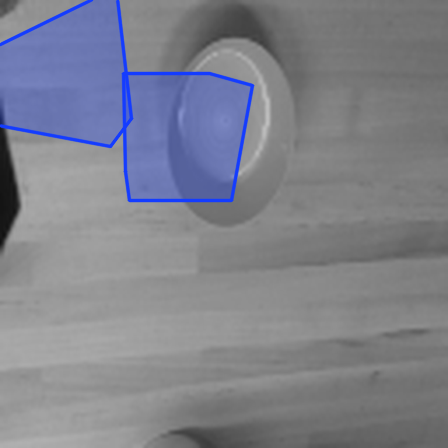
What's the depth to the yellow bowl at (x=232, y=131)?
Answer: 0.410 meters.
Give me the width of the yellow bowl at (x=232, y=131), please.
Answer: 0.111 meters.
